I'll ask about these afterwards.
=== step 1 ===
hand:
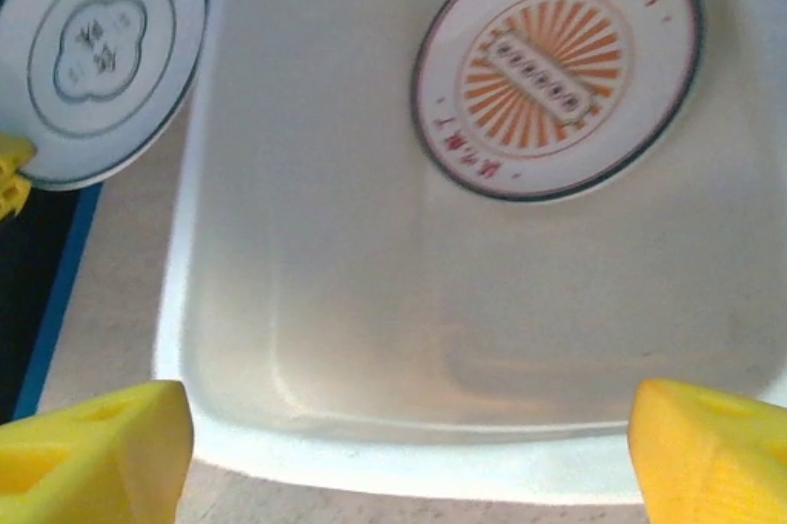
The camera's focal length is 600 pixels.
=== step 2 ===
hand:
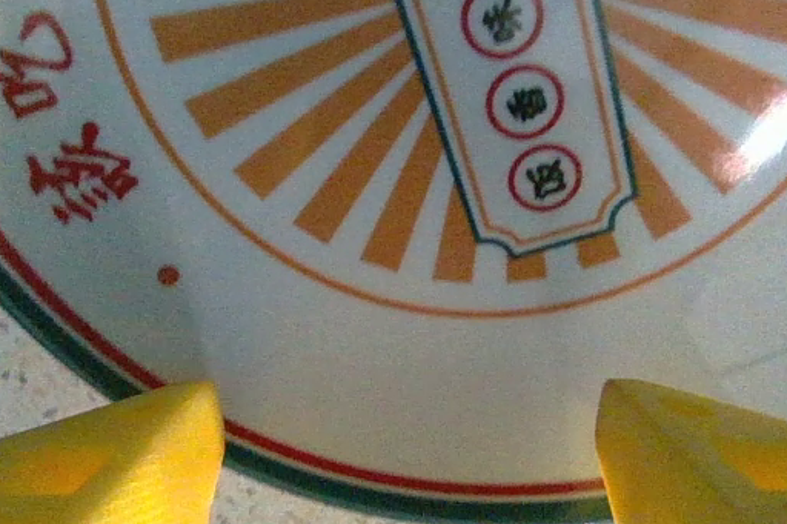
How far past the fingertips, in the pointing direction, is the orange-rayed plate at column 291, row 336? Around 1.0 centimetres.
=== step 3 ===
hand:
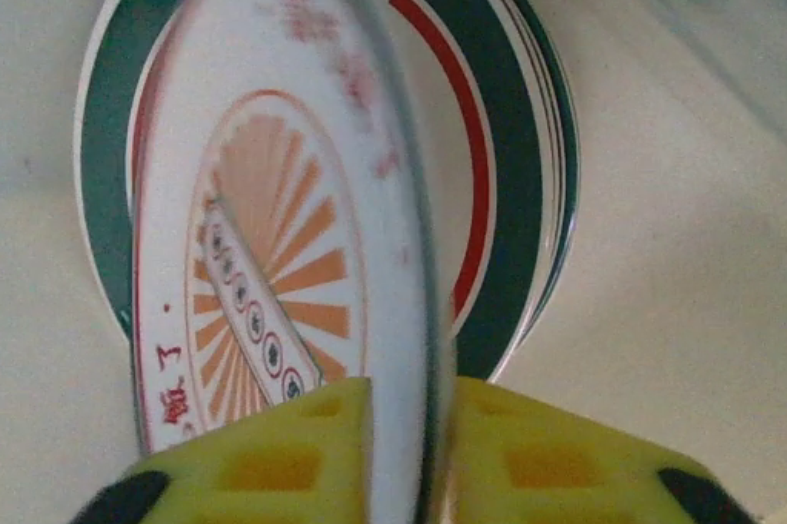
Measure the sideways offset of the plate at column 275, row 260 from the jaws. 3.3 centimetres to the left.
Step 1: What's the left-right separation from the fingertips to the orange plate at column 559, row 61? 9.4 centimetres to the right.
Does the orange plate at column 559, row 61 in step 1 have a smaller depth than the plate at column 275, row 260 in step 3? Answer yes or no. No.
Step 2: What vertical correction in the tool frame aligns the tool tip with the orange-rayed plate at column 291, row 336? 0.6 centimetres up.
